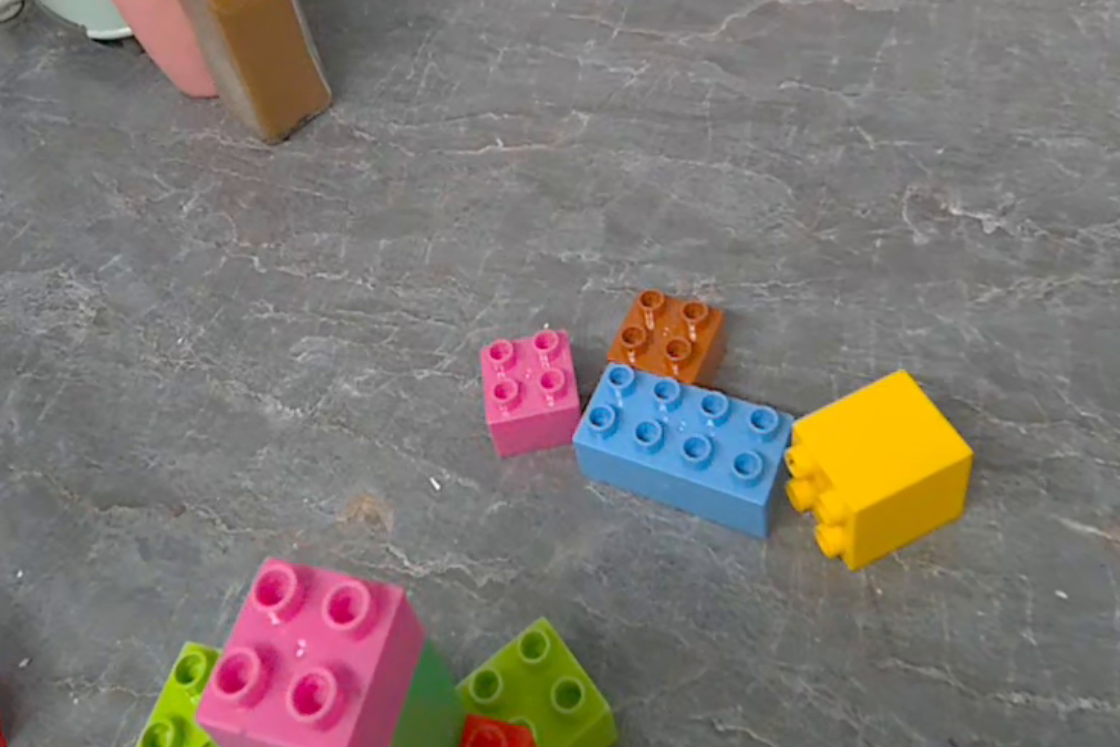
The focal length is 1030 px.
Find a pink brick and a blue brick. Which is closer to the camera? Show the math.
Pink brick: at (326, 640), depth ≈ 19.5 cm
Blue brick: at (673, 443), depth ≈ 32.2 cm
Compare the depths: 19.5 < 32.2
Answer: pink brick
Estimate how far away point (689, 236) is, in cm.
40.6
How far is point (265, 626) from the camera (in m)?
0.200
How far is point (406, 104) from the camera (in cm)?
50.0
